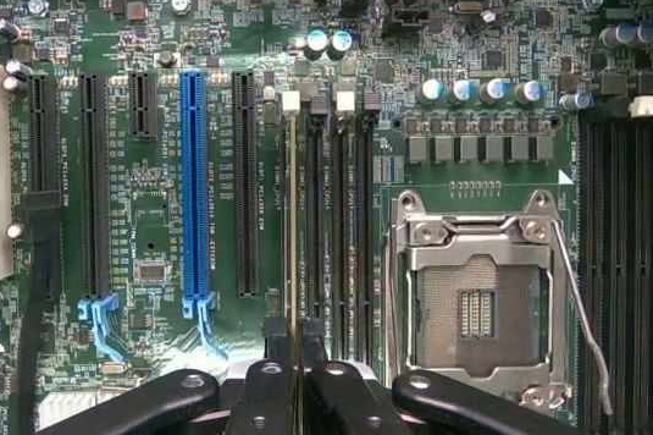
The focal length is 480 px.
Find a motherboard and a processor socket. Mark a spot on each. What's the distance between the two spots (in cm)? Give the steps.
Motherboard: at (253, 150), depth: about 19.5 cm
Processor socket: at (477, 281), depth: about 19.8 cm
Offset across the image: about 10.7 cm
Depth offset = 19.8 - 19.5 = 0.3 cm
Total distance = sqrt(offset across the image^2 + depth offset^2) = sqrt(10.7^2 + 0.3^2) = 10.7 cm
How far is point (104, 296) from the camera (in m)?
0.192
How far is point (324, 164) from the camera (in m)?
0.197
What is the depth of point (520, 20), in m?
0.199
